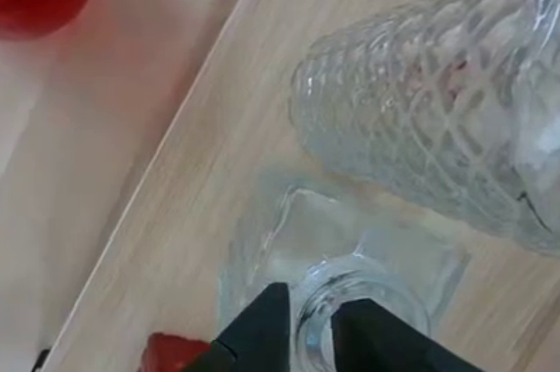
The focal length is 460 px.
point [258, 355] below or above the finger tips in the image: Below.
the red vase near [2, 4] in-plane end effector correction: 9.6 cm left; 7.3 cm up.
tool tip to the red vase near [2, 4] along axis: 6.0 cm.
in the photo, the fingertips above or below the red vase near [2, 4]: Below.
